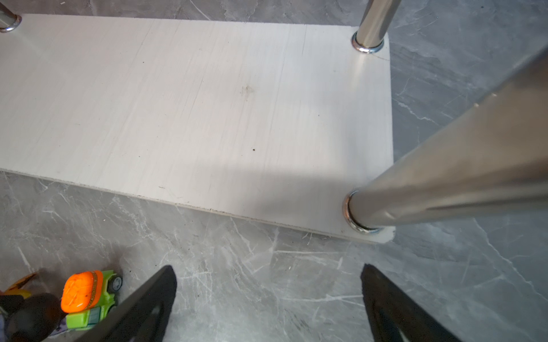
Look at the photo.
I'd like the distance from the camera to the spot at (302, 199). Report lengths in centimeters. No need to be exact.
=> I'd say 15 centimeters.
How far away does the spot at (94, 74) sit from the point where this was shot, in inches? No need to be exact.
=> Looks like 8 inches.
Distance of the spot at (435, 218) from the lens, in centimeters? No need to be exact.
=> About 7 centimeters.
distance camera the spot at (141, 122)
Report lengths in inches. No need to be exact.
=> About 7 inches from the camera.
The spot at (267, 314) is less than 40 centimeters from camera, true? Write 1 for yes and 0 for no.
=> 1
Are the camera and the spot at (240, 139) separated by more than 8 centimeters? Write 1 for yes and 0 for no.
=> 1
